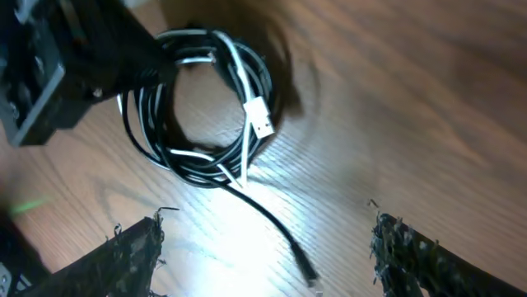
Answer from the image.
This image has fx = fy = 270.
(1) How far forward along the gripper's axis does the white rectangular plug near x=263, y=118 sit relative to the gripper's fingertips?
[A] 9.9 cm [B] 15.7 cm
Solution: A
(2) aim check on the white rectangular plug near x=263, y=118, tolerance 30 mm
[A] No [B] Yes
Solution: B
